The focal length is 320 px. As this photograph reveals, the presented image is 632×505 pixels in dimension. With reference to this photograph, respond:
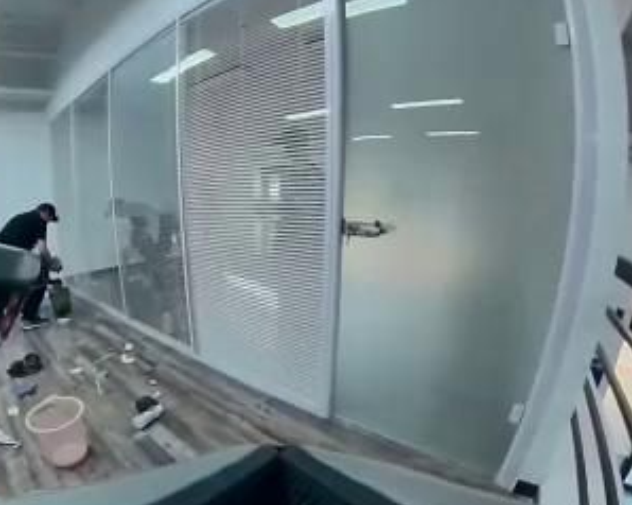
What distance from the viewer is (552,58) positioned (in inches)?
33.51

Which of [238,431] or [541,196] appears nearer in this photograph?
[541,196]

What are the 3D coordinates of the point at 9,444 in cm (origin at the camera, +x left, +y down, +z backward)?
(150.6, 92.7, -100.9)

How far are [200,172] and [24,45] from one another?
148.54 inches

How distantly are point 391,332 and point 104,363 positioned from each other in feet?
6.510

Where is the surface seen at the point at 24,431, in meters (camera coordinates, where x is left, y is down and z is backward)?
(1.513, 0.914, -1.129)

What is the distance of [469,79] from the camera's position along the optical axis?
102.0cm

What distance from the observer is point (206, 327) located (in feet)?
6.530

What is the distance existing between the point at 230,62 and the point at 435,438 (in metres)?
2.091

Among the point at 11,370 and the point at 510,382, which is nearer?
the point at 510,382

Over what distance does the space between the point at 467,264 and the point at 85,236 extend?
11.746 feet

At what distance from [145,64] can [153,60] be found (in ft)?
0.378

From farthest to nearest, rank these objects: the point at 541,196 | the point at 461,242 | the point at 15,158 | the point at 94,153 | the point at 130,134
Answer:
the point at 15,158 → the point at 94,153 → the point at 130,134 → the point at 461,242 → the point at 541,196

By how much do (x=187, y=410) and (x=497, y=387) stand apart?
150.1 cm

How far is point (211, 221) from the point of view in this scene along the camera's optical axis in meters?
1.801

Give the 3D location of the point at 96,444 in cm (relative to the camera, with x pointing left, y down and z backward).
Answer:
(104.1, 90.9, -116.8)

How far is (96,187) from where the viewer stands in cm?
267.1

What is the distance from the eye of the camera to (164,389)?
1.700 metres

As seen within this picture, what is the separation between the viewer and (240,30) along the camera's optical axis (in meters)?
1.481

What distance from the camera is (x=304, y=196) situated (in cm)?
143.0

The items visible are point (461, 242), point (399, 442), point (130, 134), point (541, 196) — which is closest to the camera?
point (541, 196)

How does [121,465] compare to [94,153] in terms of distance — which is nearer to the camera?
[121,465]

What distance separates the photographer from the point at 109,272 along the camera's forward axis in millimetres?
2755
